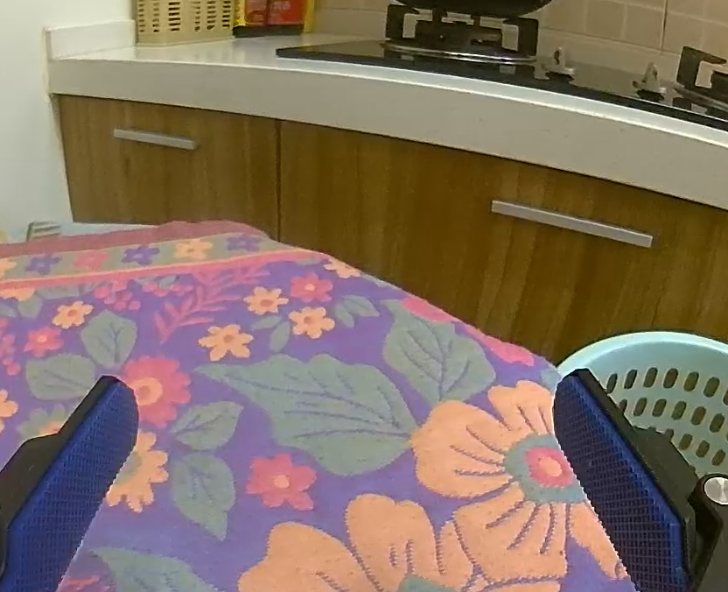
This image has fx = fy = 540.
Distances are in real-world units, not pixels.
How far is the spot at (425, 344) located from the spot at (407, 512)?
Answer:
0.110 m.
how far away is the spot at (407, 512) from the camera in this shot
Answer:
0.197 m.
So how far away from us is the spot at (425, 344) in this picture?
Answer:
0.289 m.
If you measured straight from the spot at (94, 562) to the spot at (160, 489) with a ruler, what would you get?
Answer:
0.044 m.
